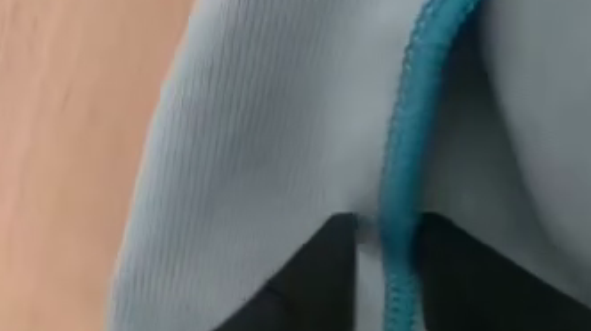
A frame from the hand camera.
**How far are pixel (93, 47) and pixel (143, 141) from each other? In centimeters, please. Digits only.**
2.5

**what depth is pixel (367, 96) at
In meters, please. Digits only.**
0.106

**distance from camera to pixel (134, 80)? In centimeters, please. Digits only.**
13.2

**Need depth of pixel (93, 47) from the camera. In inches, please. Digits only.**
5.3

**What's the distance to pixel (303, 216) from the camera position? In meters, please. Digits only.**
0.114

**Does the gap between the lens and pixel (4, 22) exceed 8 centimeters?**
Yes.

